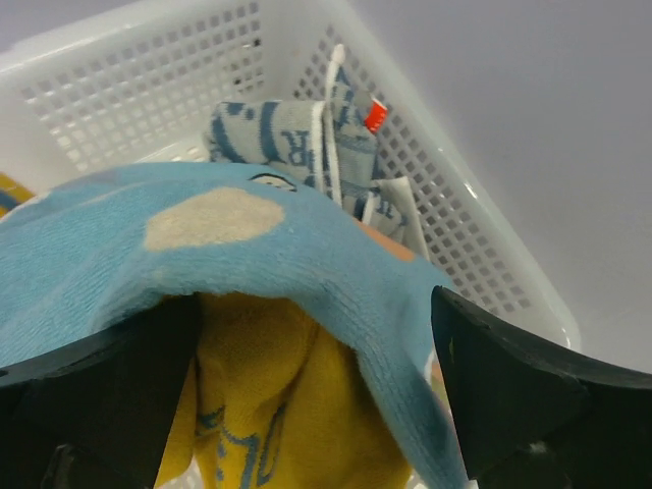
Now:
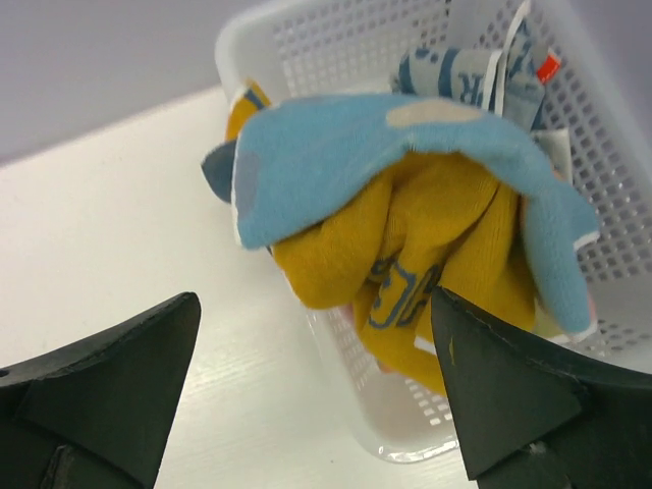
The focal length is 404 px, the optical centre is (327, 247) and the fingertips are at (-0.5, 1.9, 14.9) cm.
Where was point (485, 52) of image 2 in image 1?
[306, 105]
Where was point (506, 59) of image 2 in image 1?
[331, 110]
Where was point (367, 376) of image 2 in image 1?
out of view
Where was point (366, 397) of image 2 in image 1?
out of view
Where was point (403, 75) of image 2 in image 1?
[219, 135]
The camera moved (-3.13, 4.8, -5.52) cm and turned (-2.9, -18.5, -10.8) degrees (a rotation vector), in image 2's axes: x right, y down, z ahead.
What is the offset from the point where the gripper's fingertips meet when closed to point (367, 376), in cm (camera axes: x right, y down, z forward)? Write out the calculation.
Same point in image 1: out of view, so can't triangulate
Estimated depth ≈ 28.6 cm
Right of the camera = (x − centre x) × depth ÷ focal length = (367 − 327) × 28.6 ÷ 404 = 2.8 cm
Down from the camera = (y − centre y) × depth ÷ focal length = (376 − 247) × 28.6 ÷ 404 = 9.1 cm
From the fingertips = (right, down, depth) − fingertips = (2.8, 9.1, 28.6) − (-0.5, 1.9, 14.9) = (3.3, 7.2, 13.7) cm
If I closed now, would that point be between the fingertips? no
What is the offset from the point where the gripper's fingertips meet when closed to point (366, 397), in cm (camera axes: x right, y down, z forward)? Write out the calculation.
Same point in image 1: out of view, so can't triangulate
Estimated depth ≈ 26.7 cm
Right of the camera = (x − centre x) × depth ÷ focal length = (366 − 327) × 26.7 ÷ 404 = 2.6 cm
Down from the camera = (y − centre y) × depth ÷ focal length = (397 − 247) × 26.7 ÷ 404 = 9.9 cm
From the fingertips = (right, down, depth) − fingertips = (2.6, 9.9, 26.7) − (-0.5, 1.9, 14.9) = (3.1, 8.0, 11.8) cm
If I closed now, would that point be between the fingertips? no
